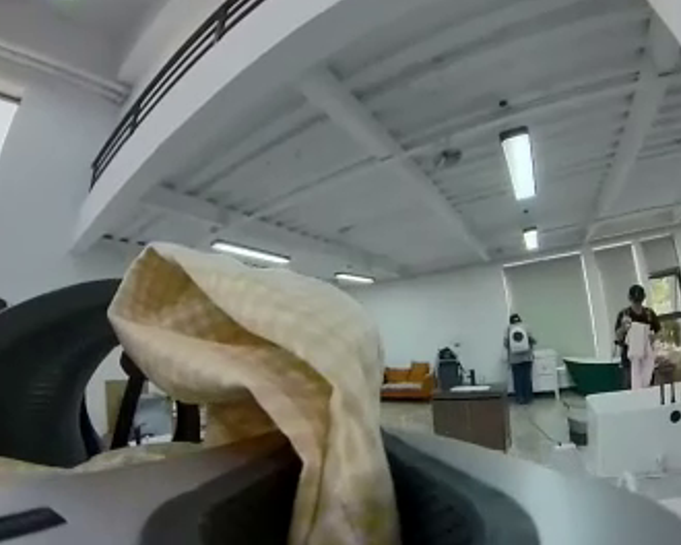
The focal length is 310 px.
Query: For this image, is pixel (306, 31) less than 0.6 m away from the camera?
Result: no
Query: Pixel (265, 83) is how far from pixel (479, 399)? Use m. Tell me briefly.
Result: It's about 3.48 m.
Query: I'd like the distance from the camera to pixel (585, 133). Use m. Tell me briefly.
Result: I'd say 2.06 m.
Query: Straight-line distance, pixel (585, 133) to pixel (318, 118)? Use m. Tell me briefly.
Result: roughly 2.19 m
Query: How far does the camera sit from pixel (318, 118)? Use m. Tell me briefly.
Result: It's roughly 2.03 m from the lens.
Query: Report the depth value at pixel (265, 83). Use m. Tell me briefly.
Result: Estimated at 1.36 m.
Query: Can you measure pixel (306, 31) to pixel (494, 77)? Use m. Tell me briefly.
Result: Roughly 1.23 m.
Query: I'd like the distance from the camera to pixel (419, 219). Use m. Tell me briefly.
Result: 3.87 m.
